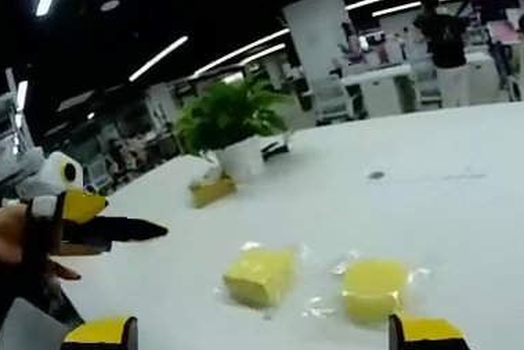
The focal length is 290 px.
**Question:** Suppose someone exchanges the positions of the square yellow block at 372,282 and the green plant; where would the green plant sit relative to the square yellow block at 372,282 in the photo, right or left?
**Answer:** right

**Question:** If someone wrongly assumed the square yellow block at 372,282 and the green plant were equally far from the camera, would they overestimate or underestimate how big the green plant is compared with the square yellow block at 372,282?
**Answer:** underestimate

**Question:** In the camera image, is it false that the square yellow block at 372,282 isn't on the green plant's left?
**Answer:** no

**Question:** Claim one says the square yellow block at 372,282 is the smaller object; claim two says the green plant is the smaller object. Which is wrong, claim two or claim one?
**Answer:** claim two

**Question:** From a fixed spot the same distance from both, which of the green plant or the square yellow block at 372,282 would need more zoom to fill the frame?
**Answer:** the square yellow block

